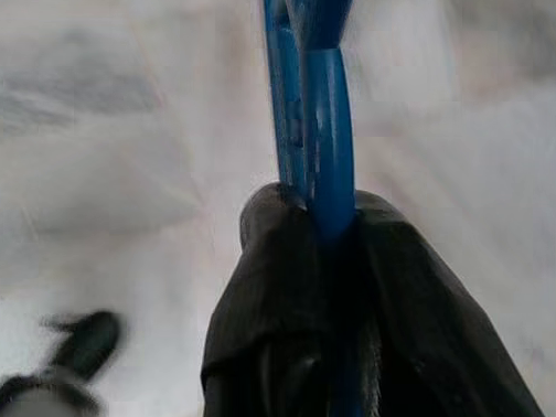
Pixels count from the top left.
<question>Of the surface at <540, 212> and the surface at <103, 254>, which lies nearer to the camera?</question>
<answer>The surface at <103, 254></answer>
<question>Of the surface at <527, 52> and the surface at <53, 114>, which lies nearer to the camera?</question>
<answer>The surface at <53, 114></answer>
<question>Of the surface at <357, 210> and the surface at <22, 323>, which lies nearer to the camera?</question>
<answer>The surface at <357, 210></answer>
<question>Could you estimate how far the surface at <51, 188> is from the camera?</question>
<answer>617 mm</answer>
